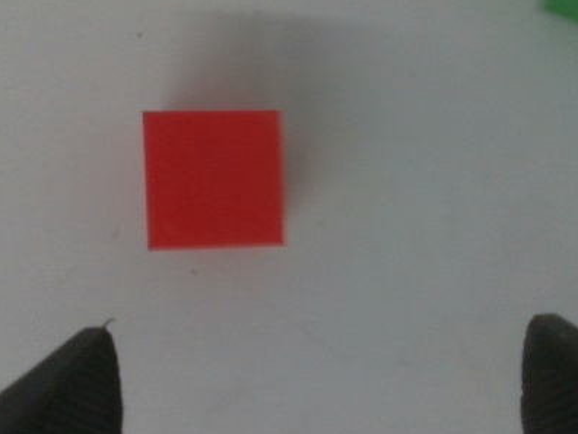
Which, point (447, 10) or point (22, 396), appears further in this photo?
point (447, 10)

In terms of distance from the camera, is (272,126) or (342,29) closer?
(272,126)

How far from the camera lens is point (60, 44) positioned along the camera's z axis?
28.1cm

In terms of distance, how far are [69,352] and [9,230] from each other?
19.8 centimetres

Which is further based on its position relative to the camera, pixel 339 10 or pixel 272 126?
pixel 339 10

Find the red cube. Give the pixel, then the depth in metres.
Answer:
(213,177), 0.240 metres

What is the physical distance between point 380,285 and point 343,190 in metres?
0.046

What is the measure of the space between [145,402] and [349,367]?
91mm

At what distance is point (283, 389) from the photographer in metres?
0.299

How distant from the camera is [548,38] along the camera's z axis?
30.4 centimetres

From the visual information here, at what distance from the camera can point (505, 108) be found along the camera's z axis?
302 mm

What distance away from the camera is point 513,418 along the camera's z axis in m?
0.310

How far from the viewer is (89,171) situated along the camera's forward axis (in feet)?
0.934

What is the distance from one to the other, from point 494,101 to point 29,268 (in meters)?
0.218

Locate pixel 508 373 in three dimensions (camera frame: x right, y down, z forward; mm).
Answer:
(103, 73, 309)

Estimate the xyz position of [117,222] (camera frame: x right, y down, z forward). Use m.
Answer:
(-0.074, 0.002, 0.287)

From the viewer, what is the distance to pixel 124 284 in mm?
289

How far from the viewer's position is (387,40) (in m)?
0.295
